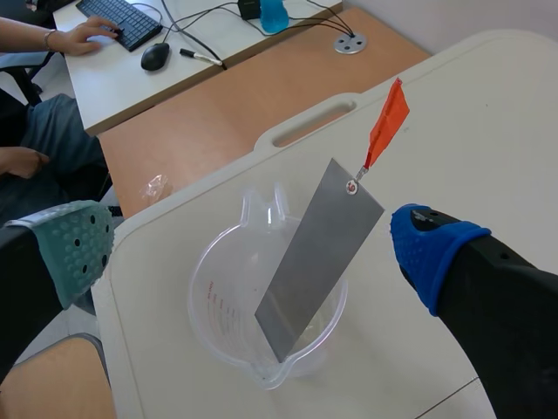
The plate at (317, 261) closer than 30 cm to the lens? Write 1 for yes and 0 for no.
1

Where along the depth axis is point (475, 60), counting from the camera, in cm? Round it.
38 cm.

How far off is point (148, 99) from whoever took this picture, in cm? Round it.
79 cm.

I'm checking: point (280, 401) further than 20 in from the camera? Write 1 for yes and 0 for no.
0

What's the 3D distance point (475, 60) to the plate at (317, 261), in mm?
329 mm.

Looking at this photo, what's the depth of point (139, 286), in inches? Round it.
12 in.

